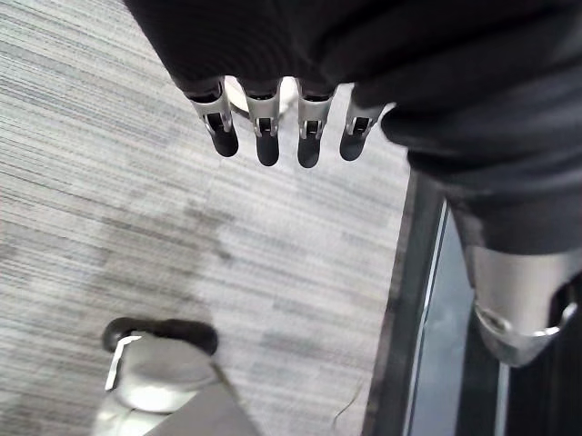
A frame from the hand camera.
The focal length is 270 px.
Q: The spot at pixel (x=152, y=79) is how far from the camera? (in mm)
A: Roughly 557 millimeters
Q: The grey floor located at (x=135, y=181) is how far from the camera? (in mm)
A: Roughly 523 millimeters
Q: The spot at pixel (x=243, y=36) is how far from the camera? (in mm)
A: Roughly 68 millimeters
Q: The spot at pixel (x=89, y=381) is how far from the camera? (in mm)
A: Roughly 465 millimeters
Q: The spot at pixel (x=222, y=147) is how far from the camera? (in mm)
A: Roughly 158 millimeters
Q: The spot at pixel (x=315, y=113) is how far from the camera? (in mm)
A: Roughly 140 millimeters
